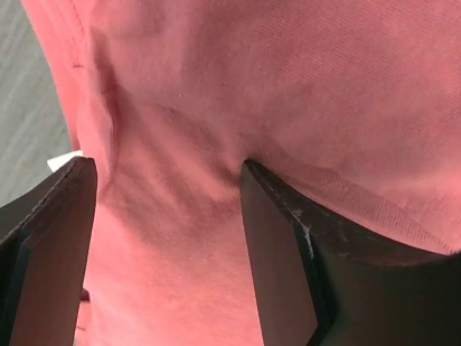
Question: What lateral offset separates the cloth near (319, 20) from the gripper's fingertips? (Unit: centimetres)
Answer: Right by 4.1 centimeters

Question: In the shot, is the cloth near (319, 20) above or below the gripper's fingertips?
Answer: Above

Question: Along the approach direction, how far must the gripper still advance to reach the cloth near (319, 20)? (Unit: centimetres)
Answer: 1.1 centimeters

